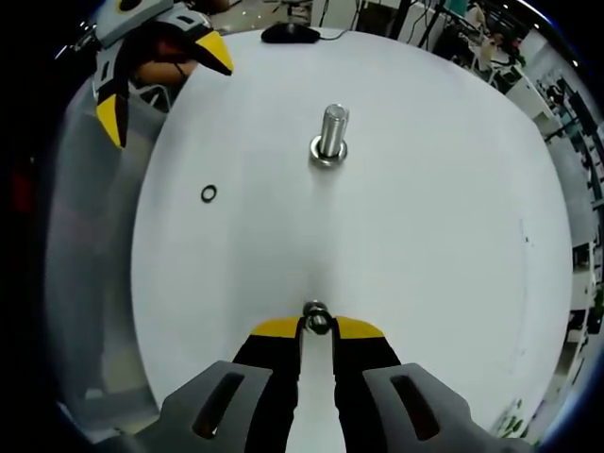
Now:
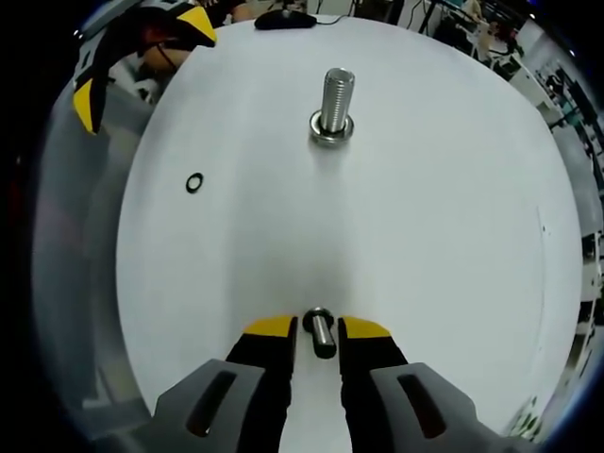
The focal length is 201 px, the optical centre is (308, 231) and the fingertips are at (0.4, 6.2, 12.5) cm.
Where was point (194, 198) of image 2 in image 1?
[208, 207]
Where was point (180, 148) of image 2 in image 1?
[193, 159]
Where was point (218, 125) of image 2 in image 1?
[228, 141]
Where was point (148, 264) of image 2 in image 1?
[162, 264]
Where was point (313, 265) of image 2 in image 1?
[310, 269]
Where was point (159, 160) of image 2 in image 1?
[173, 170]
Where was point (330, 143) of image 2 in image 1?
[327, 166]
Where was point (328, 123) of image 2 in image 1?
[325, 148]
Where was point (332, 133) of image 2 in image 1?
[328, 157]
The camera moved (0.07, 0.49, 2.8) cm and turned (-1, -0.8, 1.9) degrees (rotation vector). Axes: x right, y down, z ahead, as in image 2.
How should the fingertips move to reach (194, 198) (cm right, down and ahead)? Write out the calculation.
Match in image 1: (208, 207)
Lens distortion: too large to triangulate
Depth by eye ~ 14.6 cm
Right of the camera ~ -9.4 cm
Down from the camera ~ -2.7 cm
From the fingertips = (right, down, depth) - fingertips = (-9.4, -2.7, 14.6) - (0.4, 6.2, 12.5) = (-9.8, -8.9, 2.1) cm
Between the fingers? no
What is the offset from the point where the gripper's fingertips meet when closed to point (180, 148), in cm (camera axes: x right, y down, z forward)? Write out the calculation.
Match in image 1: (193, 159)
Lens distortion: too large to triangulate
Depth by eye ~ 15.6 cm
Right of the camera ~ -12.6 cm
Down from the camera ~ -8.1 cm
From the fingertips = (right, down, depth) - fingertips = (-12.6, -8.1, 15.6) - (0.4, 6.2, 12.5) = (-13.0, -14.3, 3.1) cm
Between the fingers? no
